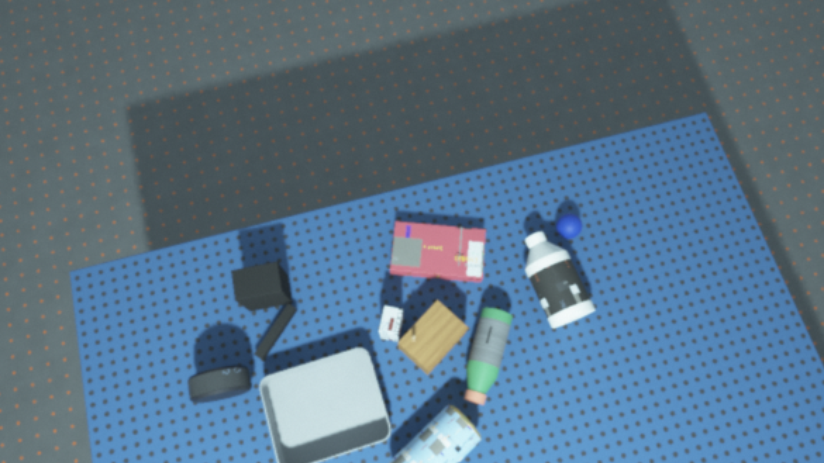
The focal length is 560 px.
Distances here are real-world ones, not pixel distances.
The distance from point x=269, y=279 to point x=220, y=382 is 0.155 metres.
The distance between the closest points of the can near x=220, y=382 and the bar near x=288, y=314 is 0.023 metres.
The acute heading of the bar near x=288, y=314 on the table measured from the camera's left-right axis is 59 deg.
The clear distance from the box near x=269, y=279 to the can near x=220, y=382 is 0.088 metres.
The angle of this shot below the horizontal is 70 deg.
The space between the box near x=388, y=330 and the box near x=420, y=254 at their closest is 0.066 metres.
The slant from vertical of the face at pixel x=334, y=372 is 90 deg.
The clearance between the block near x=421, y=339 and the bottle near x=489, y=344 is 0.014 metres.
